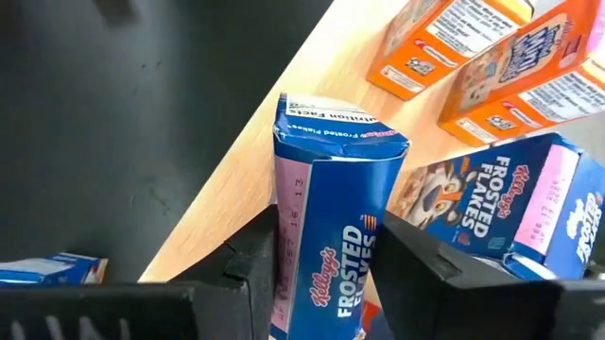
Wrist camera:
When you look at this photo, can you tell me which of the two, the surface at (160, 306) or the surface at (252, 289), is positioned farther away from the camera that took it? the surface at (252, 289)
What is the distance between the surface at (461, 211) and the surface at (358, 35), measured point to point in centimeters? about 18.2cm
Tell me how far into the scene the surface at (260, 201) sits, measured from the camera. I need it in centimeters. about 23.4cm
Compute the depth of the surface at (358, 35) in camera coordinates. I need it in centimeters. about 27.8cm
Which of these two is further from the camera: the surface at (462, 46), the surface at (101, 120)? the surface at (101, 120)
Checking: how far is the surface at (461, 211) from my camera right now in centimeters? about 17.4cm
